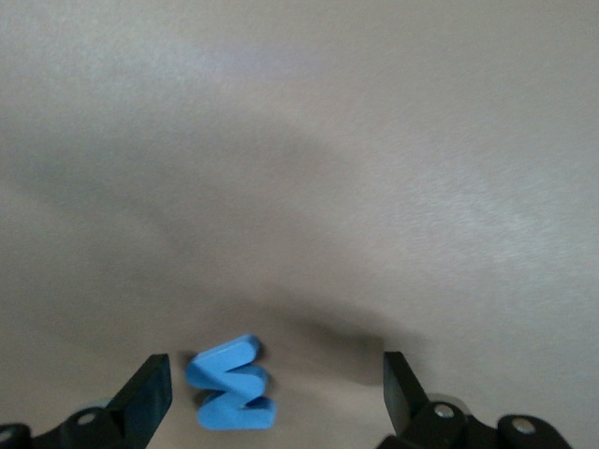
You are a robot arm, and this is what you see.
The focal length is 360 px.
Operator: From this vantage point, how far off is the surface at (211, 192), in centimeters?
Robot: 14.9 centimeters
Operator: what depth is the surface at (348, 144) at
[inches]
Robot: 5.7 inches
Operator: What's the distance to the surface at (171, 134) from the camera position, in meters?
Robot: 0.148 meters
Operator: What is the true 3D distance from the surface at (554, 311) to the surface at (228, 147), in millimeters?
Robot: 148 millimeters
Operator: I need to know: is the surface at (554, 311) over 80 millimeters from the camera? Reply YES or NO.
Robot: YES
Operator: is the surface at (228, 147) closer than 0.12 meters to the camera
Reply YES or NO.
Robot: NO
